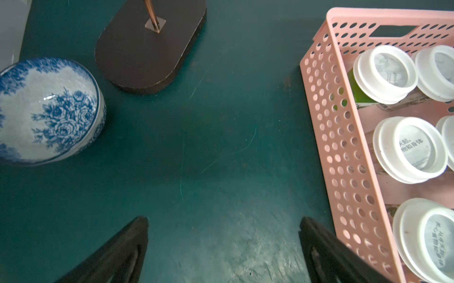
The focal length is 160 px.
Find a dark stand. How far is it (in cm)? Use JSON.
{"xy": [152, 49], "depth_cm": 23.5}
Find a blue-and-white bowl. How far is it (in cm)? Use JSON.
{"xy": [49, 110], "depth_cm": 20.5}
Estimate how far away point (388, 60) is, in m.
0.20
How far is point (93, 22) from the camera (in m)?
0.26
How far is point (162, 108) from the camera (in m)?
0.23
